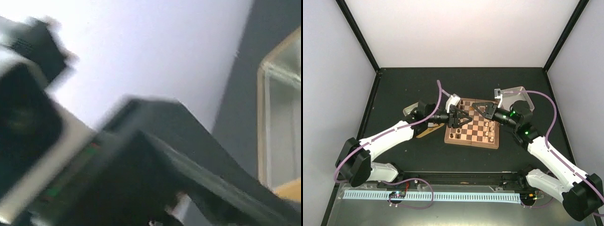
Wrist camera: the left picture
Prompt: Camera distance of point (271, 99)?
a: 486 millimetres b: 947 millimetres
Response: a: 486 millimetres

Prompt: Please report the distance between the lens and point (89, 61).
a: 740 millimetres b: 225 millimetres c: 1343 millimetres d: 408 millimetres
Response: a: 740 millimetres

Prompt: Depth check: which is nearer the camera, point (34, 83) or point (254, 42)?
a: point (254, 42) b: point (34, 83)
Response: b: point (34, 83)

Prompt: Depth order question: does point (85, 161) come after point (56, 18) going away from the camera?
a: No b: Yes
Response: a: No

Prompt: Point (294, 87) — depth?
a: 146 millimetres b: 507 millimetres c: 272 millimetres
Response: b: 507 millimetres

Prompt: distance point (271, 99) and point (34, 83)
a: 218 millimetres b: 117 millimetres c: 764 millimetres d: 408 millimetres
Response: d: 408 millimetres

